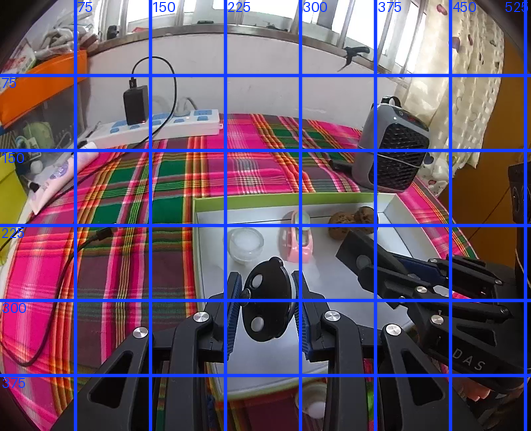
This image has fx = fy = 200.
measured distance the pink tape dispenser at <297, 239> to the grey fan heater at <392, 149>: 191 millimetres.
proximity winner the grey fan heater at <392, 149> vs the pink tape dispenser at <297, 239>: The pink tape dispenser.
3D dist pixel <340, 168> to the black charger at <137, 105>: 356 millimetres.
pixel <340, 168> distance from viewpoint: 297 millimetres.
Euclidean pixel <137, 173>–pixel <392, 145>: 340 millimetres.
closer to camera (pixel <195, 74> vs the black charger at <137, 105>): The black charger at <137, 105>.
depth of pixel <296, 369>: 116 millimetres.
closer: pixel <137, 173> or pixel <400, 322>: Pixel <400, 322>.
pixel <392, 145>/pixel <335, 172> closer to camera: Pixel <392, 145>.
